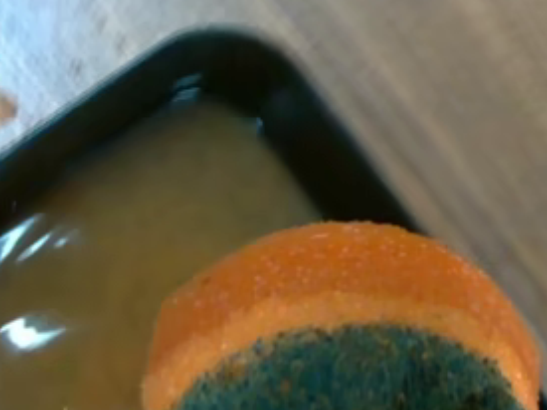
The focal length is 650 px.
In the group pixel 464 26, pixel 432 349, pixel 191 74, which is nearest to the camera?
pixel 432 349

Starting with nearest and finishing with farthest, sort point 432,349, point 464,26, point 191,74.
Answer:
1. point 432,349
2. point 191,74
3. point 464,26

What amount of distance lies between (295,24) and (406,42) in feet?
0.134

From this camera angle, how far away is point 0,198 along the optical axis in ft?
0.565

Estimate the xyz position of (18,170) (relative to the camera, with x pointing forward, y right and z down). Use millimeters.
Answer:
(160, -57, -8)

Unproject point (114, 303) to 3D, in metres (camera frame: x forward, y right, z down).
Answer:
(0.183, -0.042, 0.027)

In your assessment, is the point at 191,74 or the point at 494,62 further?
the point at 494,62

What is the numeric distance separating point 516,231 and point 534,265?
0.050 ft

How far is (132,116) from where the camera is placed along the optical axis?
18.5 cm

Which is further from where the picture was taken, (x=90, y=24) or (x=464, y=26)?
(x=464, y=26)

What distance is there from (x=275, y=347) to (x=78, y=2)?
5.91 inches

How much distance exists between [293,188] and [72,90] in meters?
0.067

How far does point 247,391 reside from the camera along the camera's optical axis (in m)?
0.071

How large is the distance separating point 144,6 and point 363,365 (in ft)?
0.507

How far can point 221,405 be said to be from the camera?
0.073m

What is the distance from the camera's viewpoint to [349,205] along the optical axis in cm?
19.0

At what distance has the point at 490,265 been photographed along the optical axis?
0.739 ft

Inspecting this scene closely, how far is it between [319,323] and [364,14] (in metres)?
0.169

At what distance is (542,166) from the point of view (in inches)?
9.28

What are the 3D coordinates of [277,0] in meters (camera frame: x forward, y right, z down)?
(0.209, 0.002, -0.065)

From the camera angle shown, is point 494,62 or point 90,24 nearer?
point 90,24

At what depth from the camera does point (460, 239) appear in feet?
0.731

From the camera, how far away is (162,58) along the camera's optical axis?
157mm
